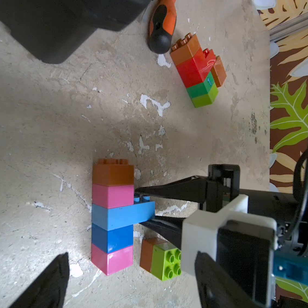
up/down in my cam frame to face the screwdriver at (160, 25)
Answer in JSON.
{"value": "up"}
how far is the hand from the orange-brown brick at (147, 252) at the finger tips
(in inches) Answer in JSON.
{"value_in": 5.9}
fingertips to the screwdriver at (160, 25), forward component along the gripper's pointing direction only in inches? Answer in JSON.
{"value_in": 8.4}
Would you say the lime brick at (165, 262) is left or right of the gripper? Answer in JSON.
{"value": "right"}
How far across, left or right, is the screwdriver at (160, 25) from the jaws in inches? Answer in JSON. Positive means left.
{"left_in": -1.3}
